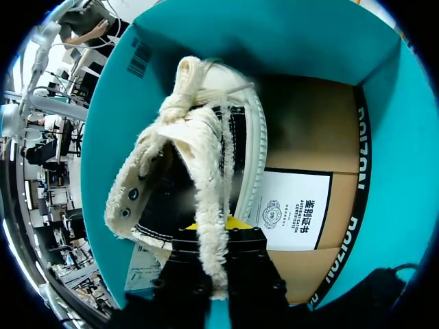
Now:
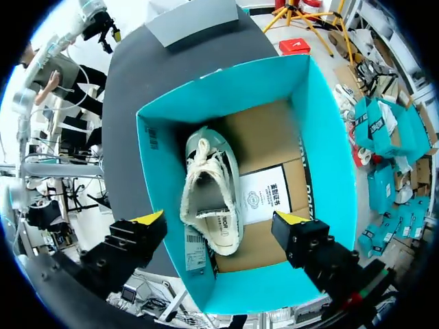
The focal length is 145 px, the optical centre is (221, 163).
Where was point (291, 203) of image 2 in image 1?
[321, 235]
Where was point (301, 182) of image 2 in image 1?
[345, 210]
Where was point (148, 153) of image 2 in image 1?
[119, 74]
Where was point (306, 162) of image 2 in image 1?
[367, 183]
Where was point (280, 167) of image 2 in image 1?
[327, 177]
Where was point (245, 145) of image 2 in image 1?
[287, 125]
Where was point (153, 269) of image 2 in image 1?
hidden
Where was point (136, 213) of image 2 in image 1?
hidden
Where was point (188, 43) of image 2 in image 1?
out of view
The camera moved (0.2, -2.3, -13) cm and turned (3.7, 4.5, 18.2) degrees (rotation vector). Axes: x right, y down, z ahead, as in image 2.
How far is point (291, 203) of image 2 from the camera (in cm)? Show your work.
In image 1: (321, 235)
Lens distortion: too large to triangulate
Depth ≈ 28.5 cm
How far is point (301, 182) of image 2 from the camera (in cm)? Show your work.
In image 1: (345, 210)
Lens distortion: too large to triangulate
Depth ≈ 28.1 cm
